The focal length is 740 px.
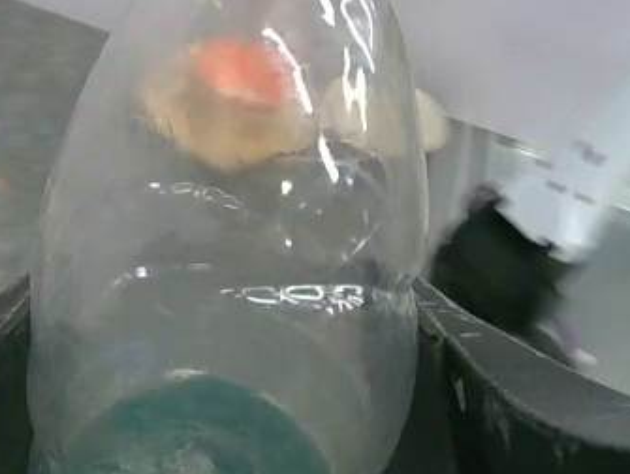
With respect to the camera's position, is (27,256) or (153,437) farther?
(27,256)

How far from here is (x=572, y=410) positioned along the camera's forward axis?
79mm

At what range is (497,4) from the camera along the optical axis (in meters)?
0.750

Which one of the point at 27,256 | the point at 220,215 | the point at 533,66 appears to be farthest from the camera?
the point at 533,66

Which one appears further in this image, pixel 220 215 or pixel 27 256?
pixel 27 256

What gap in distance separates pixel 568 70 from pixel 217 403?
2.543 feet

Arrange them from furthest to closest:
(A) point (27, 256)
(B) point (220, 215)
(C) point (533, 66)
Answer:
(C) point (533, 66)
(A) point (27, 256)
(B) point (220, 215)

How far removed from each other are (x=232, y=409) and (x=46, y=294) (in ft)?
0.100

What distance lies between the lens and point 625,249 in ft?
2.561

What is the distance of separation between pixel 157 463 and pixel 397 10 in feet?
2.451

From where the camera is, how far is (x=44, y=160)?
651 mm

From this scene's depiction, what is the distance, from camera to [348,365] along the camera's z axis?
8.8 cm

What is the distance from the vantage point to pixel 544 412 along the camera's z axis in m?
0.079

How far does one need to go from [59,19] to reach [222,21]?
0.801 meters

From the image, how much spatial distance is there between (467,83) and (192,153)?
775mm

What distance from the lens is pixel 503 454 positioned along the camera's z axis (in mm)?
82

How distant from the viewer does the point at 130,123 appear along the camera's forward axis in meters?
0.086

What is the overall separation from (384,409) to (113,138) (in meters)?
0.049

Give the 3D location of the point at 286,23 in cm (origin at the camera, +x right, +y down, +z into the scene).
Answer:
(-0.3, -2.4, 8.3)

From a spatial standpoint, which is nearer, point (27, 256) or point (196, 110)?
point (196, 110)

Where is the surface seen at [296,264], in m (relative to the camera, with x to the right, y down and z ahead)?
(-0.002, 0.003, 0.083)

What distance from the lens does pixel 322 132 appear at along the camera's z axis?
84mm

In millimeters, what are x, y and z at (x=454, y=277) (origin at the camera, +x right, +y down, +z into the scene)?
(98, 28, 548)
